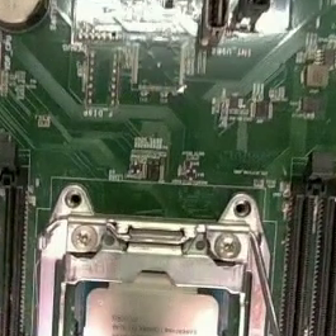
What is the distance between the camera and the cpu cover near (50, 334), in centimetres? Number only. -> 16.3
how far the point at (223, 273) from the cpu cover near (50, 334)
Use centimetres. Number only. -> 6.2
How far off is the point at (100, 24) from the point at (265, 178), in centimetres? Number only. -> 7.5
Camera distance of the point at (265, 178), in centimetres? Number only. -> 17.0
